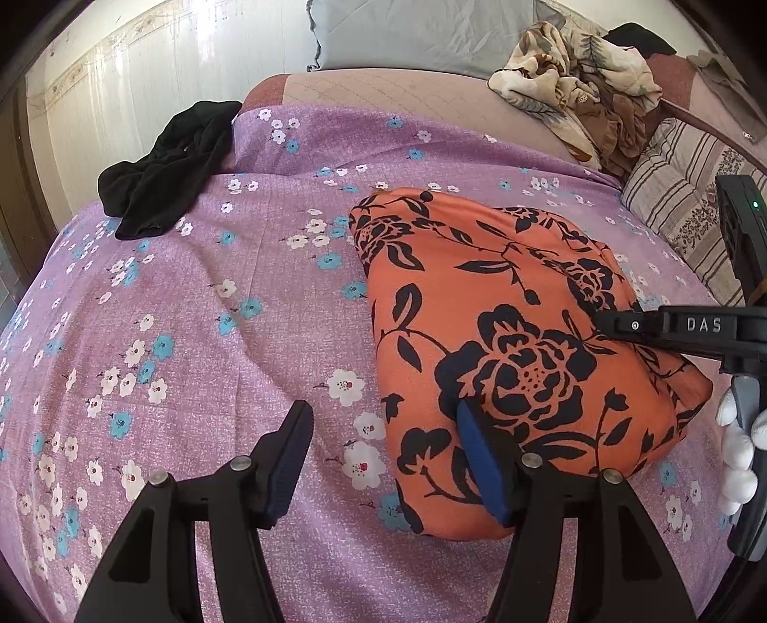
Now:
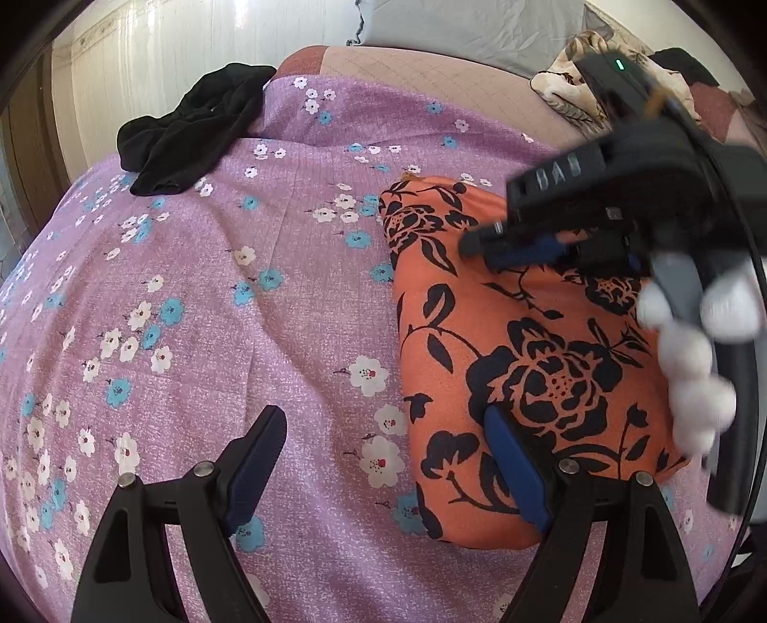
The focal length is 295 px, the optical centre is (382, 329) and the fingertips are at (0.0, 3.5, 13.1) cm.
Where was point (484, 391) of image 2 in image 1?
[454, 386]
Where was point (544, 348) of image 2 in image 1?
[516, 342]
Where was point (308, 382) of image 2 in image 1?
[289, 398]
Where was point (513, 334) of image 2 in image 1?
[484, 328]
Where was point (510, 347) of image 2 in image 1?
[480, 342]
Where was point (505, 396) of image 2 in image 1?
[477, 391]
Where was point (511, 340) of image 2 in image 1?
[481, 335]
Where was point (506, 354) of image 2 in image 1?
[475, 349]
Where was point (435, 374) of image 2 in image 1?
[405, 374]
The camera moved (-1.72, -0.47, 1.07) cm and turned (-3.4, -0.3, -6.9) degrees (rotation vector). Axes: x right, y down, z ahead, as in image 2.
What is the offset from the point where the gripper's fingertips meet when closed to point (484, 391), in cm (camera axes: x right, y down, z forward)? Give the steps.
Same point in image 1: (454, 386)
Lens distortion: too large to triangulate
Estimated depth ~ 11.4 cm
Right of the camera ~ 4.2 cm
Down from the camera ~ 2.5 cm
From the fingertips = (right, down, depth) - fingertips = (4.2, 2.5, 11.4) - (0.0, 3.5, 13.1) = (4.2, -1.0, -1.7) cm
Is that point where the fingertips would close? maybe
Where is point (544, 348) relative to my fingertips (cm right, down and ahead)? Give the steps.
Same point in image 1: (516, 342)
Lens distortion: too large to triangulate
Estimated depth ~ 12.1 cm
Right of the camera ~ 7.5 cm
Down from the camera ~ 0.9 cm
From the fingertips = (right, down, depth) - fingertips = (7.5, 0.9, 12.1) - (0.0, 3.5, 13.1) = (7.5, -2.6, -1.0) cm
Is that point where the fingertips would close? no
